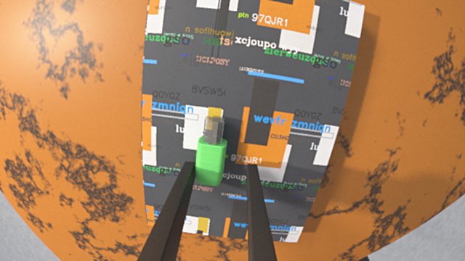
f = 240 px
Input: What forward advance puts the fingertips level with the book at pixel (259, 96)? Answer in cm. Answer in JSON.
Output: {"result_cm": 0.8}
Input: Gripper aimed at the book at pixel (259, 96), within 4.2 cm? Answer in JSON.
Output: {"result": false}
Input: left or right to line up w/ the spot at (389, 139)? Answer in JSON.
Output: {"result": "right"}
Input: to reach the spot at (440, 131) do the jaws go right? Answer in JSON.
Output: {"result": true}
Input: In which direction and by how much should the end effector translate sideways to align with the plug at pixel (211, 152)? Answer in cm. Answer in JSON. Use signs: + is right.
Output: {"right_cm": -0.5}
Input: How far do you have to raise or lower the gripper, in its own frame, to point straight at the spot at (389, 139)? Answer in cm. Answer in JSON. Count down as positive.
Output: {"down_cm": -1.0}
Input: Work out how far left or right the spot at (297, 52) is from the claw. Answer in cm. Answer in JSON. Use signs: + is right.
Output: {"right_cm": 4.6}
